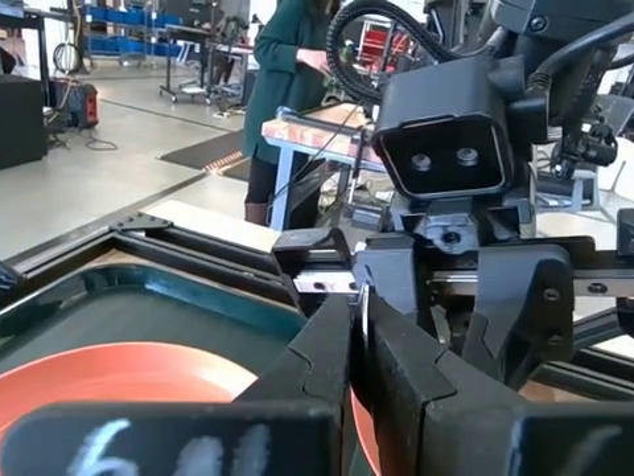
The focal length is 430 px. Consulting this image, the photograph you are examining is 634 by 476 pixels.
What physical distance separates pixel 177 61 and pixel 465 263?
590.9cm

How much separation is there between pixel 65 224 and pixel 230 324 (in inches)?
91.24

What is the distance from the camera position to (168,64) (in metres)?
5.22

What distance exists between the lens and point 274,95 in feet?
5.39

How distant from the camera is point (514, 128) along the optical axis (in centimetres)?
16.8

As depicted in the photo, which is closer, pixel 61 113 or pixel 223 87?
pixel 61 113

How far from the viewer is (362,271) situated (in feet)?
0.62

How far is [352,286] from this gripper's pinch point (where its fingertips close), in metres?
0.10

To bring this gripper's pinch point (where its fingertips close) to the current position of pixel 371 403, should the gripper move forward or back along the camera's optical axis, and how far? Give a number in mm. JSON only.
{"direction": "back", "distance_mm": 21}

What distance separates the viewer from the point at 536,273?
0.504 ft

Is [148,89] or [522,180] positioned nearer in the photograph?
[522,180]

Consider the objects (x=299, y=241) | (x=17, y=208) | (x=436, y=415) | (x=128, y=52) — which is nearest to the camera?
(x=436, y=415)

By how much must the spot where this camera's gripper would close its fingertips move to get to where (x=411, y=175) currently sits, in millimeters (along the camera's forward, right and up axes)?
(75, 30, 47)

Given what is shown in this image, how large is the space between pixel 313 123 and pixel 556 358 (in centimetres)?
149.8

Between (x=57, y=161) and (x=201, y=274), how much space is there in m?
3.29

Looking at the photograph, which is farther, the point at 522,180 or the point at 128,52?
the point at 128,52

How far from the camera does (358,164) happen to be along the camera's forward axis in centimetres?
147.8

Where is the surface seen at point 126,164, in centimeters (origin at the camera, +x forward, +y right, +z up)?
(337.2, -150.4, 57.8)

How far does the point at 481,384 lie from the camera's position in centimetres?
6.3

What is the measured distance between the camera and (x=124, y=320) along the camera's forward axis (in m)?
0.43

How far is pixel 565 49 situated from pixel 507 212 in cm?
7.6

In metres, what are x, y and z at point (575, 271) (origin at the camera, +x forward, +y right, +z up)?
(0.168, 0.103, -0.013)

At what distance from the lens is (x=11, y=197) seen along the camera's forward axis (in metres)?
2.56

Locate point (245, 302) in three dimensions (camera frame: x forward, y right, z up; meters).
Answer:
(0.464, -0.078, -0.069)

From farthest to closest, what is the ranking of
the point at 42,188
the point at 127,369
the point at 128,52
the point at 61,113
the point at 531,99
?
the point at 128,52
the point at 61,113
the point at 42,188
the point at 127,369
the point at 531,99

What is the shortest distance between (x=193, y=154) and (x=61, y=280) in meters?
3.63

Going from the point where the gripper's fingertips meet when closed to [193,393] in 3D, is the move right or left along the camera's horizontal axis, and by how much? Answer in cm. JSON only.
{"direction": "left", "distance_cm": 10.8}
